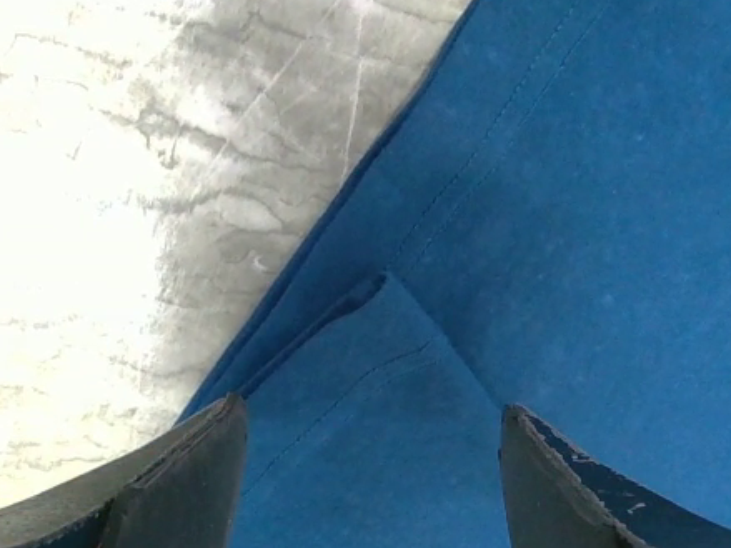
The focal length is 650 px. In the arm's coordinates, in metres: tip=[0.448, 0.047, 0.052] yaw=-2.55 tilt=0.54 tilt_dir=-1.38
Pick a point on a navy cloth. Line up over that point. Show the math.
Navy cloth: pixel (638, 222)
Spot straight below the gripper: (351, 362)
Gap right in the image ≈ 0.082 m
Gap up in the image ≈ 0.034 m
Image right, in the arm's axes = (cos(yaw), sin(yaw)) = (cos(-2.55), sin(-2.55)) = (-0.830, -0.558)
Image up, in the arm's axes = (-sin(yaw), cos(yaw)) = (0.558, -0.830)
Move = gap right × image right + gap up × image up = 0.082 × (-0.830, -0.558) + 0.034 × (0.558, -0.830) = (-0.049, -0.074) m
Target = tip + move = (0.448, 0.047) + (-0.049, -0.074) = (0.399, -0.027) m
Length of the move = √((-0.049)² + (-0.074)²) = 0.089 m
Already lined up (within 0.02 m)? 0.089 ≥ 0.02, so no
